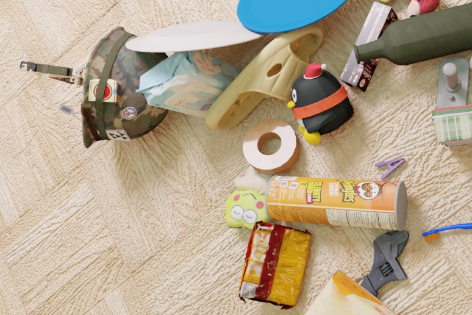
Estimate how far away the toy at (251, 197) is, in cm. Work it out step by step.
Edge pixels: (249, 166), (249, 229)
Actual size across the line of sight ≈ 10.7 cm
Size in the image = 229 - 166 = 63 px
Focal length ≈ 560 px
Depth = focal length · actual size / size in the image = 560 · 10.7 / 63 = 95.1 cm
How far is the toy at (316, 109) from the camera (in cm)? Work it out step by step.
Edge pixels: (299, 77), (337, 129)
Actual size across the line of sight ≈ 10.6 cm
Size in the image = √((337 - 299)² + (129 - 77)²) = 64 px
Depth = focal length · actual size / size in the image = 560 · 10.6 / 64 = 92.8 cm
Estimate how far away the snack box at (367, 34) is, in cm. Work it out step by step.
Edge pixels: (388, 5), (352, 87)
Actual size across the line of sight ≈ 14.9 cm
Size in the image = √((388 - 352)² + (87 - 5)²) = 90 px
Depth = focal length · actual size / size in the image = 560 · 14.9 / 90 = 92.7 cm
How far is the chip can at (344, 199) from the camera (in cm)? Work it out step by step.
Edge pixels: (265, 200), (408, 207)
Actual size across the line of sight ≈ 22.7 cm
Size in the image = √((408 - 265)² + (207 - 200)²) = 143 px
Depth = focal length · actual size / size in the image = 560 · 22.7 / 143 = 88.9 cm
